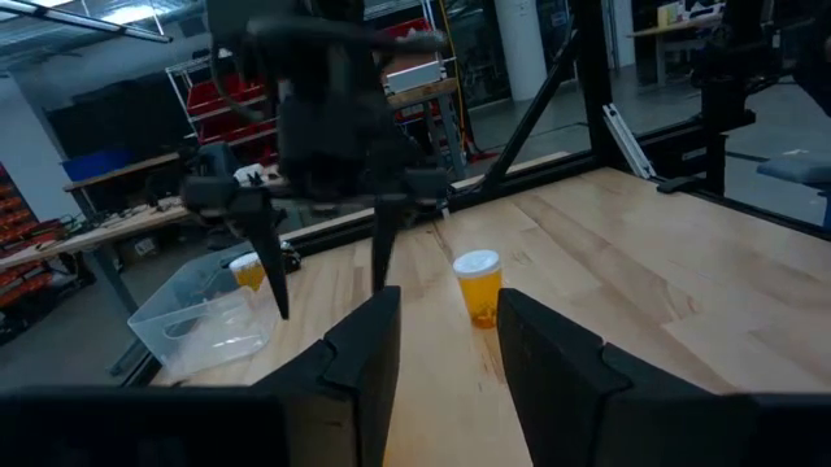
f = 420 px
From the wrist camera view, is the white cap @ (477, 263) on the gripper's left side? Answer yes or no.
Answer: no
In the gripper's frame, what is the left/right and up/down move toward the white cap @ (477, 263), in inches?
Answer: You'd move 1.7 in right and 4.1 in down.
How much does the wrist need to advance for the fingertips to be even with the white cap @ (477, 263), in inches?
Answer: Something like 10.7 in.
